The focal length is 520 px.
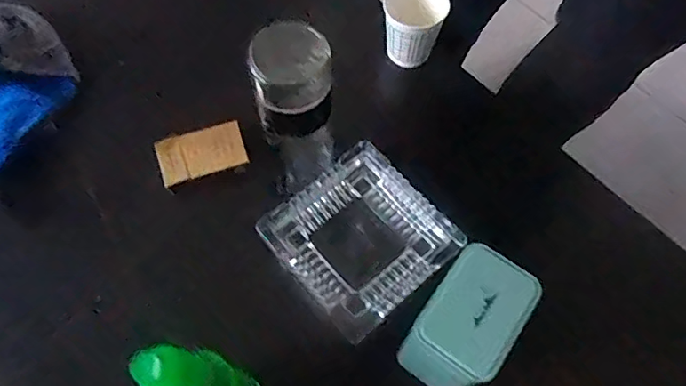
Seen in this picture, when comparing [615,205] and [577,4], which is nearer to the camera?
[577,4]

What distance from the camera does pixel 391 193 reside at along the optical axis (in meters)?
0.539

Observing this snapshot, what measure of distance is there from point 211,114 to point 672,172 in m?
0.831

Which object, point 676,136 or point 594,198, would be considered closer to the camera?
point 594,198

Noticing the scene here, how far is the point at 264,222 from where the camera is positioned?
1.671 feet

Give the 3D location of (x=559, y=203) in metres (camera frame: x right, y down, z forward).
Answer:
(0.284, 0.013, 0.677)

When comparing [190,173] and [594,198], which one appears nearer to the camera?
[190,173]

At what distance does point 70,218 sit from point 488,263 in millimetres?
478

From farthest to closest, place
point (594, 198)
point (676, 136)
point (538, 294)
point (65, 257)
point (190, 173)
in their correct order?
point (676, 136) → point (594, 198) → point (65, 257) → point (190, 173) → point (538, 294)

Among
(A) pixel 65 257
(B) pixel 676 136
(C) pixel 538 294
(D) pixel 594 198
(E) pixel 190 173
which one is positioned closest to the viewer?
(C) pixel 538 294

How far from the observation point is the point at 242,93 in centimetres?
69.4

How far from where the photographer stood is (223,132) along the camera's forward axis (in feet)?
1.836

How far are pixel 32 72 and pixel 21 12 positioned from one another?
108 millimetres

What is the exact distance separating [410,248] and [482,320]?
6.48 inches

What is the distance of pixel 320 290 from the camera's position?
0.501 m

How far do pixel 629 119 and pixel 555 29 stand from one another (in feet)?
1.600

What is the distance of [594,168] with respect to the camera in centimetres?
100.7

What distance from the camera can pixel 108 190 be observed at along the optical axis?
628 millimetres

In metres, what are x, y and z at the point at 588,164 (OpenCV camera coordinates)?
(0.482, -0.057, 1.011)

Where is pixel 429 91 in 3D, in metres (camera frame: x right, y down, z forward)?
(0.122, -0.144, 0.728)

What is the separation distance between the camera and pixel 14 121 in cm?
56.0

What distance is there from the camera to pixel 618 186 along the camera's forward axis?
3.241 ft

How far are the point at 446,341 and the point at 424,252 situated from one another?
166mm
